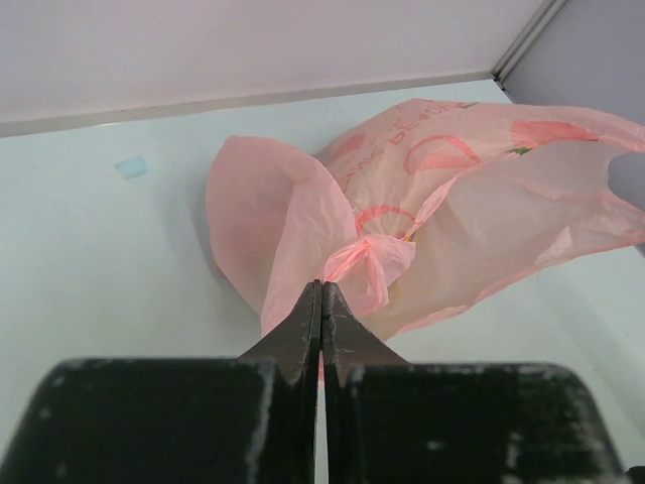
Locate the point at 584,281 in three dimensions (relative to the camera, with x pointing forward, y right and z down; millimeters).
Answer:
(595, 390, 68)

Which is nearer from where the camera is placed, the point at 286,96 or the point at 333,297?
the point at 333,297

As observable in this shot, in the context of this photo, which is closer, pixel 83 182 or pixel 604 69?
pixel 83 182

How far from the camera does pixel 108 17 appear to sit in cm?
42.4

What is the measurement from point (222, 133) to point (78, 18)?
0.635 ft

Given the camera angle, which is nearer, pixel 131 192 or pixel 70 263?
pixel 70 263

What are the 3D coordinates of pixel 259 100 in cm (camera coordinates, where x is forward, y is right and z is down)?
(60.0, -9.3, -20.2)

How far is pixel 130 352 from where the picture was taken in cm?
37.5

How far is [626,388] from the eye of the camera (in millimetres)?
516

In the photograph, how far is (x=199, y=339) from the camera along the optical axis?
0.398 metres

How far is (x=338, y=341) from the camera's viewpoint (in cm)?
9.4

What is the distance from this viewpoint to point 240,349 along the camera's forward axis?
40.3 cm

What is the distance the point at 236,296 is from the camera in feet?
1.418

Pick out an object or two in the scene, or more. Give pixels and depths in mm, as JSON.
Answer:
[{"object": "small blue scrap", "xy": [132, 166], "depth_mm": 483}]

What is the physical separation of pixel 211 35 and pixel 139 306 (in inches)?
13.00

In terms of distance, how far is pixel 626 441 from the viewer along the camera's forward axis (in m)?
0.473

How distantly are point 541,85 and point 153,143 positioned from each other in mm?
745

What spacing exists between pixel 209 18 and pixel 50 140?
23.3 centimetres
